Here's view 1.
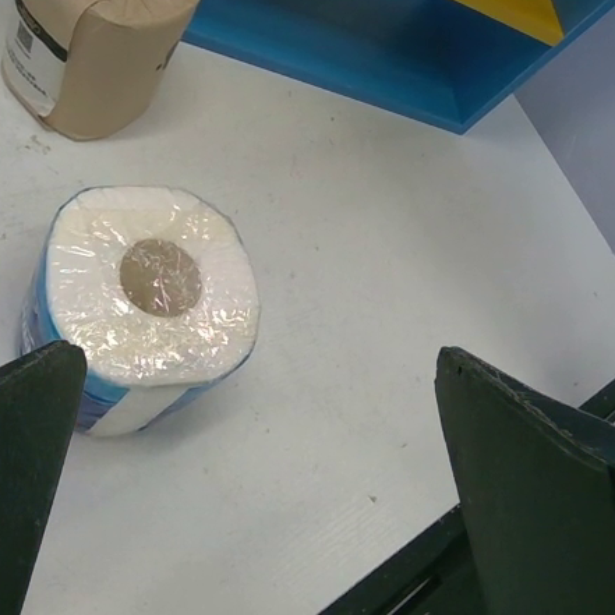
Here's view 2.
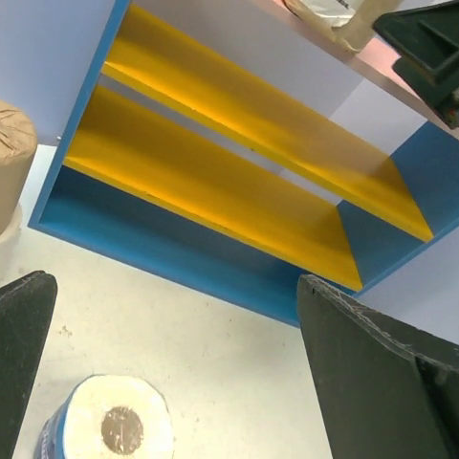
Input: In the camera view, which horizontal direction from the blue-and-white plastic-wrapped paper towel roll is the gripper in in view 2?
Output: Right.
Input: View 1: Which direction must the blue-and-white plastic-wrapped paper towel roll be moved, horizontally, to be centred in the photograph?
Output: Right.
